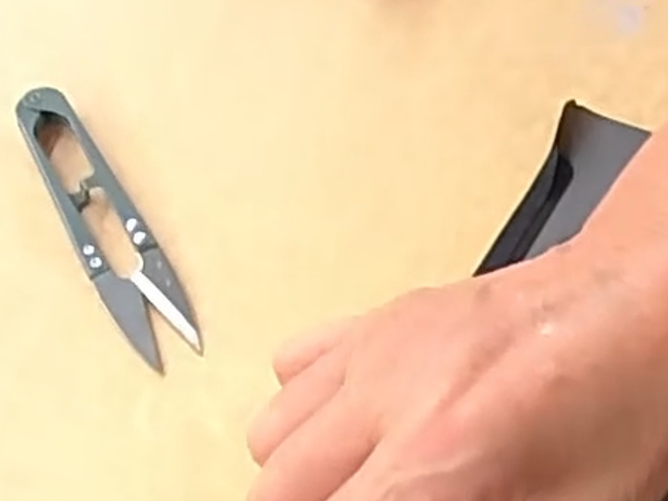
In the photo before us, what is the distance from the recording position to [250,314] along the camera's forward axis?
11.31 inches

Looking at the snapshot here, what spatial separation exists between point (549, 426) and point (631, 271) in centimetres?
4.5

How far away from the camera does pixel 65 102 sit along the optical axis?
318 mm

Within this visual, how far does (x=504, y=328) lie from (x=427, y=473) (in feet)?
0.124

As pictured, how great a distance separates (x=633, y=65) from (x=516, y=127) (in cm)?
5.2

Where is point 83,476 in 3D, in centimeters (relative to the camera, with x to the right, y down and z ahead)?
(-6.9, 6.2, 26.7)

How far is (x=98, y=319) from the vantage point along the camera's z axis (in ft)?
0.946

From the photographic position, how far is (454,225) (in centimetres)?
30.9

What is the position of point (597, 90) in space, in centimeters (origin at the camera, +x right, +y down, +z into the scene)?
(9.2, -5.6, 33.6)

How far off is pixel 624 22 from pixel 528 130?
0.211 ft

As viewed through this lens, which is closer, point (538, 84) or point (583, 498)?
point (583, 498)

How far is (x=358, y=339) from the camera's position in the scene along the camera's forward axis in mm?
241

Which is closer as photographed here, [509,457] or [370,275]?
[509,457]

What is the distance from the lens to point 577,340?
0.210m

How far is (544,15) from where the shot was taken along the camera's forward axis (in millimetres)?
357

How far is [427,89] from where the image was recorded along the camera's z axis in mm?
339

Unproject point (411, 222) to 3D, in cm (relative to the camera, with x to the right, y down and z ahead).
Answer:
(2.5, -0.9, 31.0)

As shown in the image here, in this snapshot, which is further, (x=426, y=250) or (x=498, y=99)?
(x=498, y=99)

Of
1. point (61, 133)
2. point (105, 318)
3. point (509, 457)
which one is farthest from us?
point (61, 133)

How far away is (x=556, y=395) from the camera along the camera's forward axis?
0.204 metres

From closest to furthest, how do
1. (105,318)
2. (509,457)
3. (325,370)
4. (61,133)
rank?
1. (509,457)
2. (325,370)
3. (105,318)
4. (61,133)

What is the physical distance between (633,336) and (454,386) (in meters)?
0.042

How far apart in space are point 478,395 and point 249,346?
3.83 inches
